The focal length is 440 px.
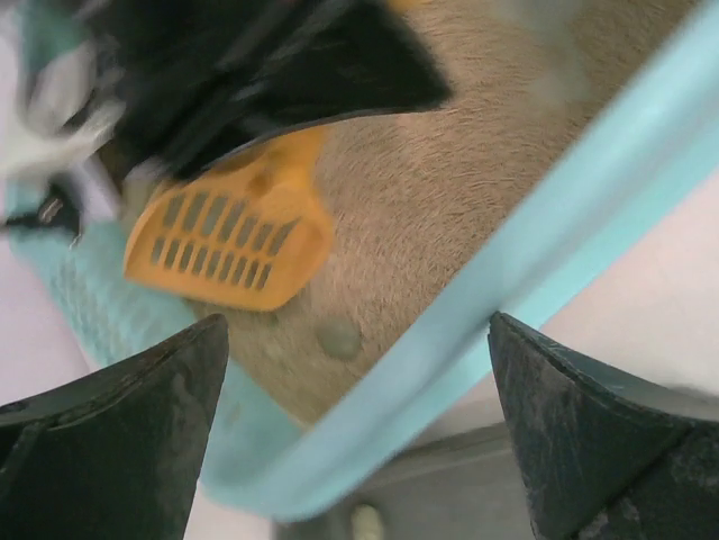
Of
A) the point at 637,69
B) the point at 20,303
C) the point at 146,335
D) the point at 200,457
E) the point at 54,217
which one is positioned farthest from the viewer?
the point at 20,303

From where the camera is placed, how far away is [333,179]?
310 mm

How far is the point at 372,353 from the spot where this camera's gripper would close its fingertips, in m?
0.18

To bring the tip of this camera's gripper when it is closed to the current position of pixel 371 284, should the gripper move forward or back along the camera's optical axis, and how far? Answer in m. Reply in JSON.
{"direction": "forward", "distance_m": 0.165}

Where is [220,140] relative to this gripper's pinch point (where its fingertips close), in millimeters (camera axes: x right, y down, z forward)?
(-50, -66, 11)

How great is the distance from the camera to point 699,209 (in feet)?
0.78

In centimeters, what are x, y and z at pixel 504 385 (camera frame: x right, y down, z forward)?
(4.3, 3.5, 13.2)

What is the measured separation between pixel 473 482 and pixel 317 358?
14.7 cm

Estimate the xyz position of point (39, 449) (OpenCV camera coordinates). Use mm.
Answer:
(-46, 26, 62)

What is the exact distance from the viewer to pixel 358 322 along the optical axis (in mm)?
324

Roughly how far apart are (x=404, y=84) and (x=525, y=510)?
29.3 centimetres

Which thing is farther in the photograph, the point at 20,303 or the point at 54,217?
the point at 20,303

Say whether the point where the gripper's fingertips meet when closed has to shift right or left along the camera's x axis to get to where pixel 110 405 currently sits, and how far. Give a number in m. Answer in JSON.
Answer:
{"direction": "left", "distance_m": 0.044}

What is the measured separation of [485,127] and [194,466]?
23.9cm

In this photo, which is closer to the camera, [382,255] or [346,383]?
[382,255]

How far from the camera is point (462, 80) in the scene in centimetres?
26.9

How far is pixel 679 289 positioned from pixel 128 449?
0.28 meters

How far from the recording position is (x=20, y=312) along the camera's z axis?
46.4 cm

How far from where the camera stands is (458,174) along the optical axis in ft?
0.91

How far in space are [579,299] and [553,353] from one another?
7.41 inches

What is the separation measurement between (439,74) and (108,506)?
6.91 inches

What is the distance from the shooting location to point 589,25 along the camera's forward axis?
0.24m

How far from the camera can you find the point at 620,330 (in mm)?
264

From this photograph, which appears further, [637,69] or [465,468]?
[465,468]

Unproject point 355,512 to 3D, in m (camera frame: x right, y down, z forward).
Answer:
(-0.006, 0.199, 0.358)

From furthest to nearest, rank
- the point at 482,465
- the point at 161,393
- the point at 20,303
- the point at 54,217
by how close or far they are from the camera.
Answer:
the point at 20,303 → the point at 482,465 → the point at 54,217 → the point at 161,393

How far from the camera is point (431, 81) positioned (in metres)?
0.18
